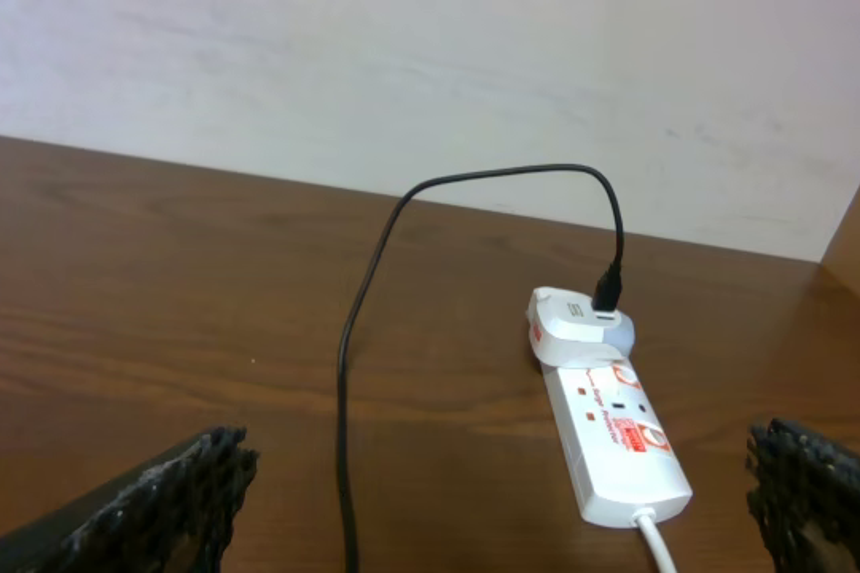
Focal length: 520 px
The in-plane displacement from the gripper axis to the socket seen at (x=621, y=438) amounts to 8 centimetres right and 14 centimetres down.
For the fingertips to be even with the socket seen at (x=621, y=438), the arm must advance 17 centimetres.
